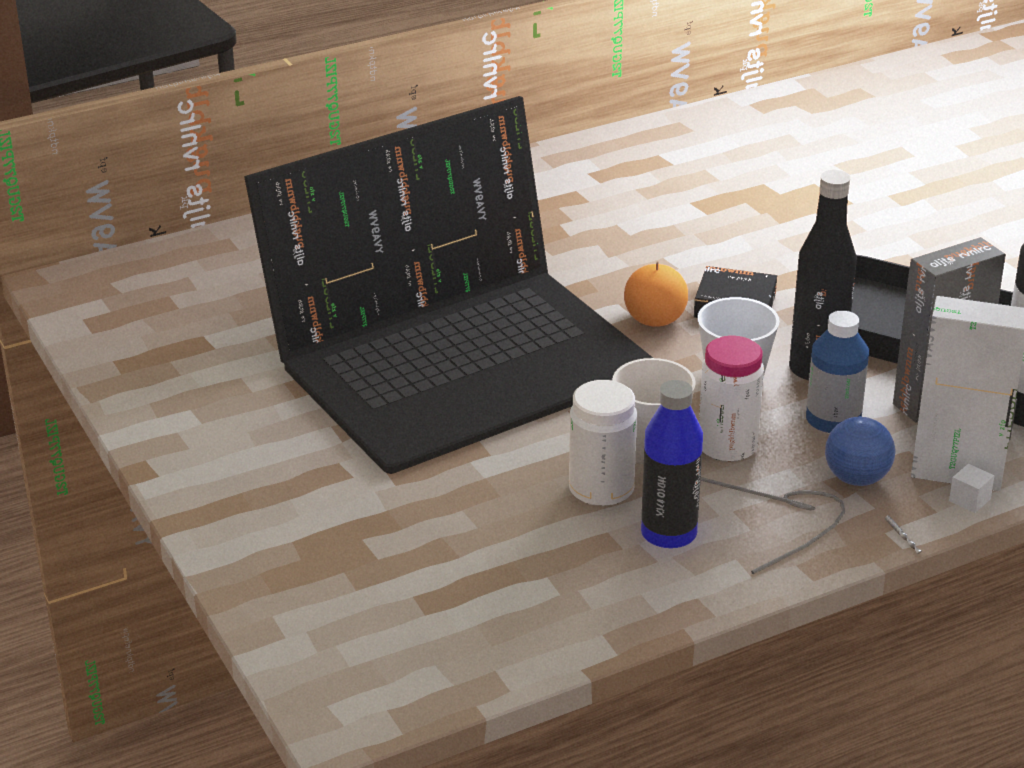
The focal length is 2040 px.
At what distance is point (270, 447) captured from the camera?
2.073 m

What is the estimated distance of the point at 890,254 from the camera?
2381mm

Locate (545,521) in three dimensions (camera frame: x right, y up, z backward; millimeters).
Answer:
(32, -133, -1972)

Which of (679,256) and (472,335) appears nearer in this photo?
(472,335)

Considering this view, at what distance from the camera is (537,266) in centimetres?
231.8

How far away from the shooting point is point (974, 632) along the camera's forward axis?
9.649 ft

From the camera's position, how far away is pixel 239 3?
15.611 ft

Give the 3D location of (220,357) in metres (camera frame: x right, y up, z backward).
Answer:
(-0.316, 0.029, -2.208)

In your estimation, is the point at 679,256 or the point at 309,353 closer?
the point at 309,353

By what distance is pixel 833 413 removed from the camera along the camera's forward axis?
207.5cm

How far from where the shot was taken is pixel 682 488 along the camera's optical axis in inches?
74.71

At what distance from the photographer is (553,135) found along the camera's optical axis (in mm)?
2623

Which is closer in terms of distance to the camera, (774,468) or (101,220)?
(774,468)

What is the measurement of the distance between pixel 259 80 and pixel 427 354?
426 millimetres

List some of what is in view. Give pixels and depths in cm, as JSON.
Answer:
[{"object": "box", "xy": [968, 389], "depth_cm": 195.2}, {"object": "ball", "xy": [860, 451], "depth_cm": 197.2}]

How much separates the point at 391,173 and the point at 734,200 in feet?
1.640

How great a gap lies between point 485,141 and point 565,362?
0.266 meters

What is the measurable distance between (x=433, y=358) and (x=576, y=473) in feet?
0.909
